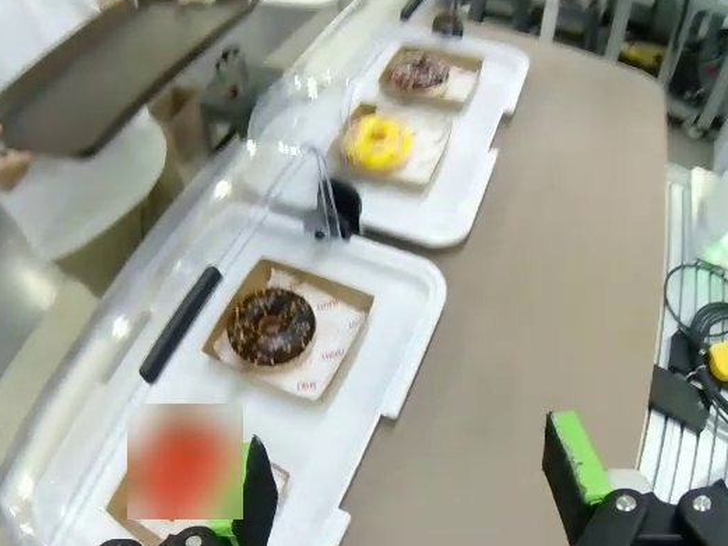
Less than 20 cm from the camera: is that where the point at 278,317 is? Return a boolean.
False
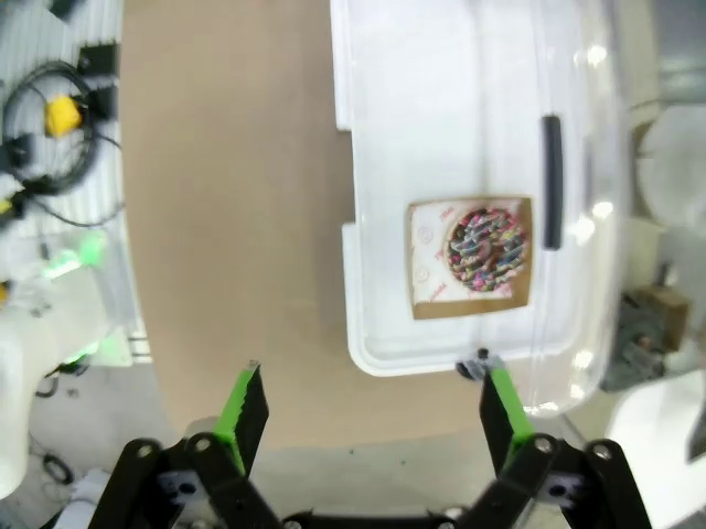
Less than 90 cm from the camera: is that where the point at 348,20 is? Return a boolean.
True
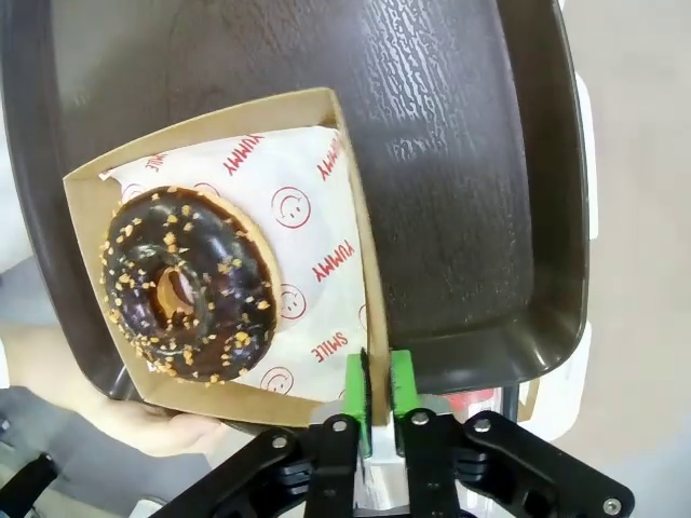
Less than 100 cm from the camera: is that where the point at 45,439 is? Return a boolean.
False
